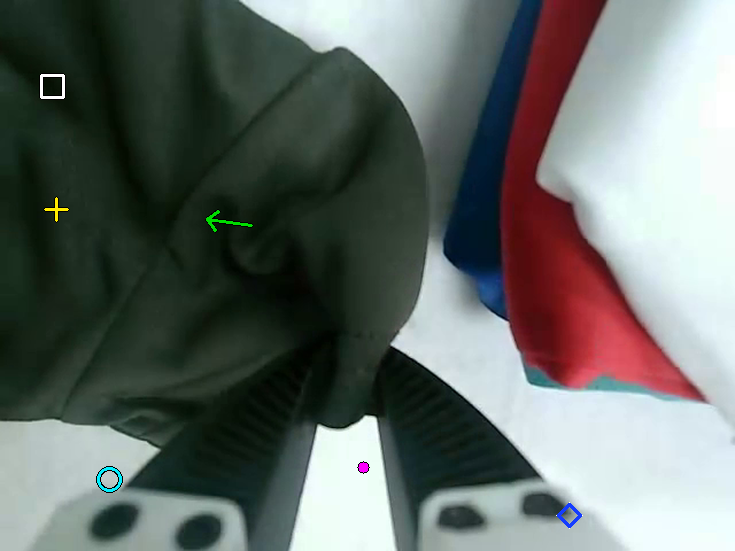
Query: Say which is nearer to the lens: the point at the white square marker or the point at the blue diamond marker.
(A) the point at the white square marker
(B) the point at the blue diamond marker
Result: B
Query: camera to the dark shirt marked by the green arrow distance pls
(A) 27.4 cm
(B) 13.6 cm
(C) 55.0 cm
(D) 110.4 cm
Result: B
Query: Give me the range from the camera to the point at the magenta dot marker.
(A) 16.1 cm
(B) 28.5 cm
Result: A
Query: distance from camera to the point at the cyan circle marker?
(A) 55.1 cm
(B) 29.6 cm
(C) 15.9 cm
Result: C
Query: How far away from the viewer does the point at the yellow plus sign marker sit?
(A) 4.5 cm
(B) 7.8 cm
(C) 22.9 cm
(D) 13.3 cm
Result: D
